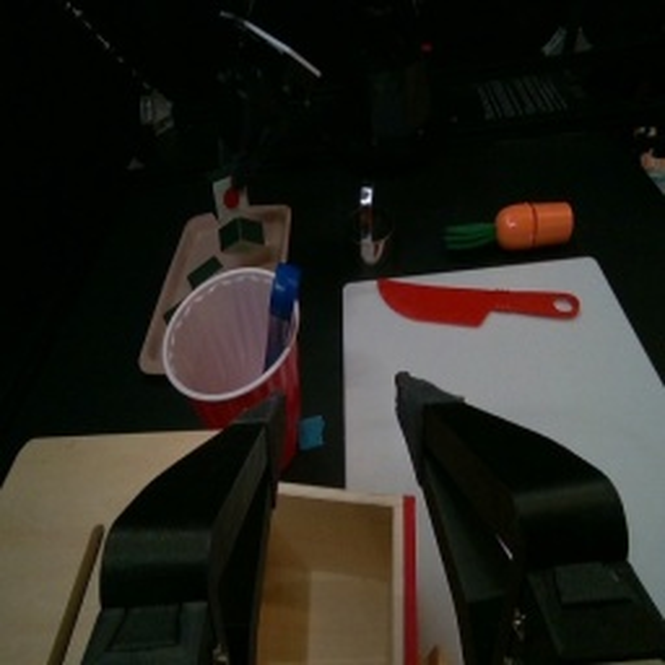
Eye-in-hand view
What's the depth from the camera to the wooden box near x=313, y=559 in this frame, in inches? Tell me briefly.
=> Roughly 10.5 in.
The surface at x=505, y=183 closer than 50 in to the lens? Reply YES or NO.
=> YES
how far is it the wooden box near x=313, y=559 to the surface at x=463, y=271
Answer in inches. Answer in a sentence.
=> The distance is about 10.7 in.
